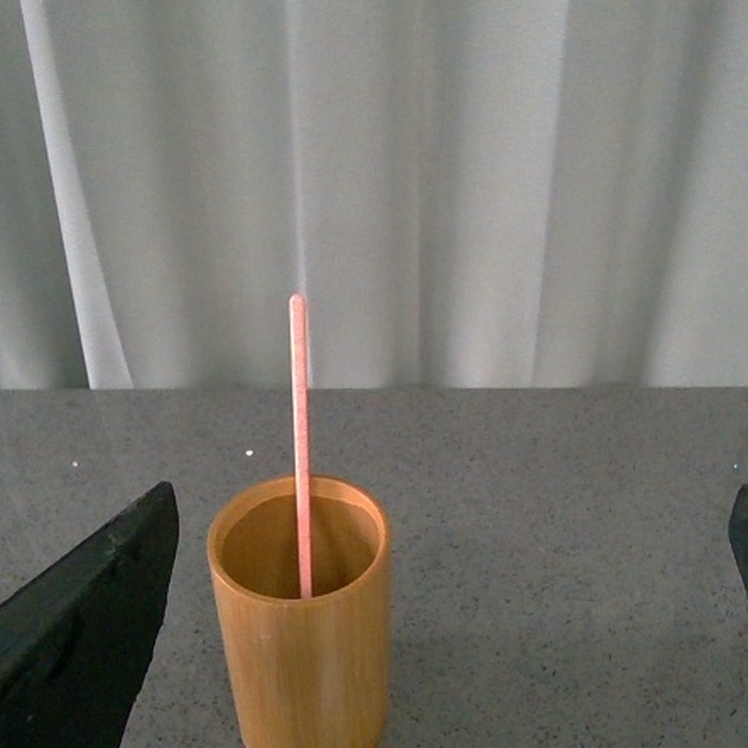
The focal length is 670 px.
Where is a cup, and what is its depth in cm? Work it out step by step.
Position in the image: (308, 659)
Edge pixels: (218, 611), (387, 611)
Span in pixels = 387 - 218 = 169 px
True span ≈ 7.3 cm
Distance from the camera = focal length · true span / span in pixels = 670 · 7.3 / 169 = 28.9 cm
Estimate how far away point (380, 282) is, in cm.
59.0
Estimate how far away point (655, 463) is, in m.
0.54
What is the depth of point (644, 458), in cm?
54.8
